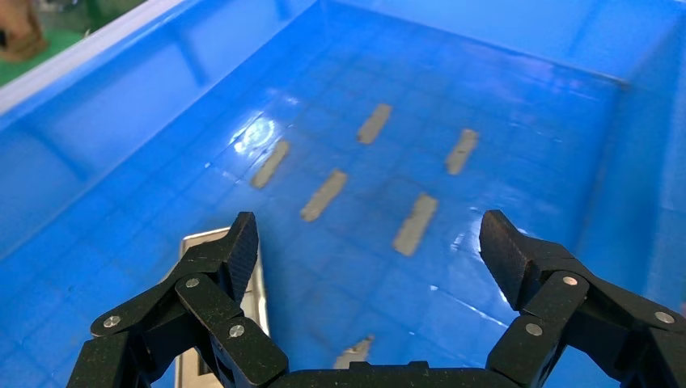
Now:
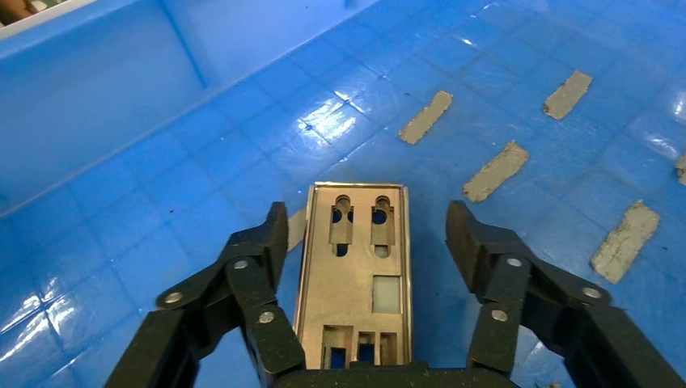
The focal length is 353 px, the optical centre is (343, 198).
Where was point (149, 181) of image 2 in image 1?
[46, 268]
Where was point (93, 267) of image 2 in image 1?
[2, 354]
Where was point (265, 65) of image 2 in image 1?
[138, 147]
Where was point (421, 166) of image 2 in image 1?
[270, 203]
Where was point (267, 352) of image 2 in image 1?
on the gripper
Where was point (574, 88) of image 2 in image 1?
[377, 119]
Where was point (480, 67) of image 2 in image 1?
[310, 115]
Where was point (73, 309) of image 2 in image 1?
out of view
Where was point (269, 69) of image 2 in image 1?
[142, 150]
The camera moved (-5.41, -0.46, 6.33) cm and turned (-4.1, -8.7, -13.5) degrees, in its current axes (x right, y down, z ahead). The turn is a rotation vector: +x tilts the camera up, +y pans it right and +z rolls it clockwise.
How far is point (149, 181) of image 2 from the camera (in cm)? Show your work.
In image 1: (46, 268)
Lens distortion: small
With the camera's turn undone = (46, 268) rotated by (4.1, 8.7, 13.5) degrees = (124, 179)
Parallax in x = 124 - 149 = -25 px
Pixels from centre = 124 - 343 = -219 px
Depth = (focal length * move right - pixels from centre * move ahead) / parallax = (353 * (-5.41) - (-219) * 6.33) / (-25) = (-1909.73 - (-1386.27)) / (-25) = -523.46 / (-25) = 20.9 cm
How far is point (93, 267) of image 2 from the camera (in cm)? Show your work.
In image 1: (2, 354)
Lens distortion: small
With the camera's turn undone = (2, 354) rotated by (4.1, 8.7, 13.5) degrees = (78, 242)
Parallax in y = 242 - 267 = -25 px
Pixels from centre = 242 - 198 = 44 px
Depth = (focal length * move down - pixels from centre * move ahead) / parallax = (353 * (-0.46) - 44 * 6.33) / (-25) = (-162.38 - 278.52) / (-25) = -440.9 / (-25) = 17.6 cm
